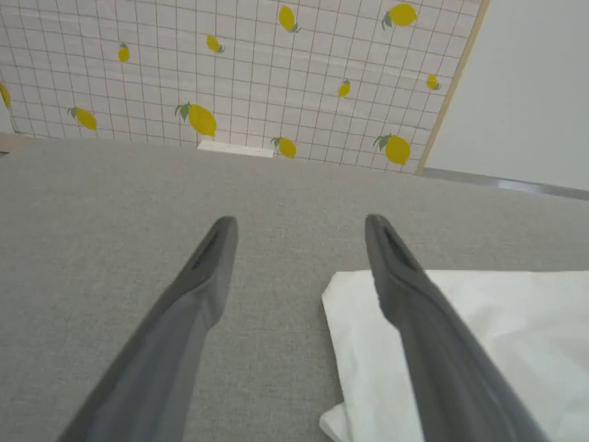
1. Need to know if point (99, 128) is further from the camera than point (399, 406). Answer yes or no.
Yes
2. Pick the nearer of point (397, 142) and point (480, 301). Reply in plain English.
Checking point (397, 142) against point (480, 301), the one with less depth is point (480, 301).
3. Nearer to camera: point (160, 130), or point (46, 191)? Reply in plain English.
Looking at point (160, 130) and point (46, 191), the camera sits closer to point (46, 191).
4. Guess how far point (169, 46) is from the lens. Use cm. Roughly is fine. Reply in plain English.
Seen from the camera, point (169, 46) lies at a depth of 84 centimeters.
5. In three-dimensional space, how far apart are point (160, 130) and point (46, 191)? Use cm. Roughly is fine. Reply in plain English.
The vector from point (160, 130) to point (46, 191) has a length of 69 centimeters.
